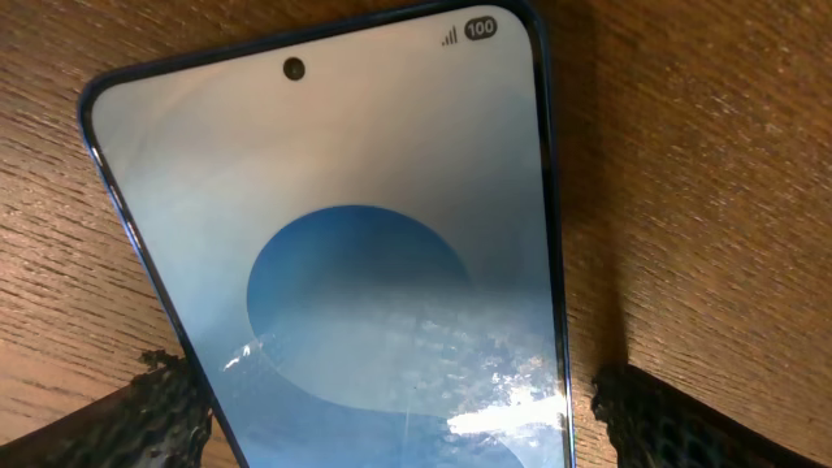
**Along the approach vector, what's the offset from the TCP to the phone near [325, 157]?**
about 0.005 m

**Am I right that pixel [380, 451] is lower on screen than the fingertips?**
yep

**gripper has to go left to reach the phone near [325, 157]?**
yep

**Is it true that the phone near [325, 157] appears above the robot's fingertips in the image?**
yep

